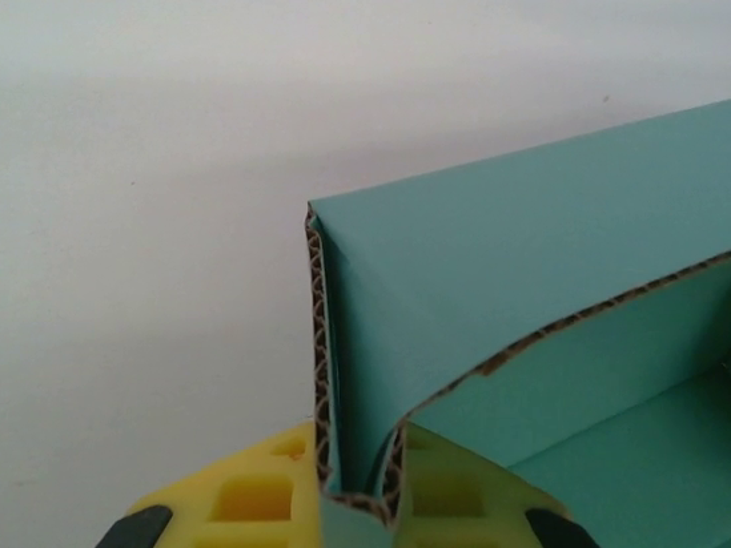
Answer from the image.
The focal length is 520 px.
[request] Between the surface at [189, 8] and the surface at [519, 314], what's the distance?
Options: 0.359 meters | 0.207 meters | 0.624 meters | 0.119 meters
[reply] 0.207 meters
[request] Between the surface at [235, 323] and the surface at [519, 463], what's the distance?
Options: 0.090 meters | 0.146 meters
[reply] 0.090 meters
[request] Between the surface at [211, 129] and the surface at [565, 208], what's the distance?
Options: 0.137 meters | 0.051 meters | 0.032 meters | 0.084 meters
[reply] 0.137 meters
